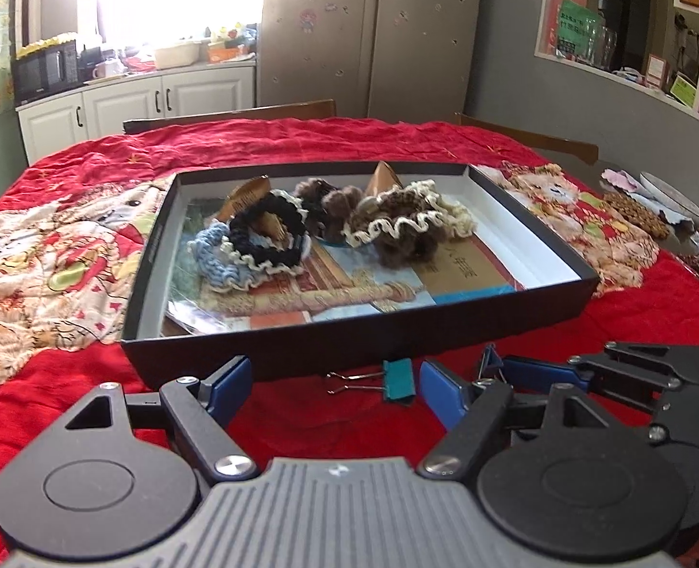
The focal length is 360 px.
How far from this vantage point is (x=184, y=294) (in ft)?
0.743

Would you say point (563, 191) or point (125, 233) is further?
point (563, 191)

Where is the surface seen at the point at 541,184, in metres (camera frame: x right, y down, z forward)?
(0.287, -0.145, 0.463)

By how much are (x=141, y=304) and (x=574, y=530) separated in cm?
21.9

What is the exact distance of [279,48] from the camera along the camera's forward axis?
1121 millimetres

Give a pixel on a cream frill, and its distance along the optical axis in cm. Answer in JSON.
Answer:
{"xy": [395, 228], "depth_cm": 24.1}

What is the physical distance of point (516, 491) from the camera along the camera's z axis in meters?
0.050

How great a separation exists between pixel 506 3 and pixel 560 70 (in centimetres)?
44.2

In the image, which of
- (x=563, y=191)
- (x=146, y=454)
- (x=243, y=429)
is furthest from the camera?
(x=563, y=191)

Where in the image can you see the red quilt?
(39, 391)

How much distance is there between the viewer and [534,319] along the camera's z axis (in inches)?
8.90

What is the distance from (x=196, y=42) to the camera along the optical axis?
1.385 m

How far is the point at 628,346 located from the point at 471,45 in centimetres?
159.3

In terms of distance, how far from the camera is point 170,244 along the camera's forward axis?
0.260m

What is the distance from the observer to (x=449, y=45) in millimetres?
1243

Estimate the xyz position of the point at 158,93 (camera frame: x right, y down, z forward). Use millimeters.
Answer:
(-917, -916, 1363)

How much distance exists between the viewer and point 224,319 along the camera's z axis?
0.697 ft

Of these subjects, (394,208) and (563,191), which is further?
(563,191)

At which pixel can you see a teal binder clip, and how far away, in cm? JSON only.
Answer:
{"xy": [398, 379], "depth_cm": 19.3}

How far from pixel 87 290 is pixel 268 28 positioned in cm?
127.6

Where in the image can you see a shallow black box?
[258,360]
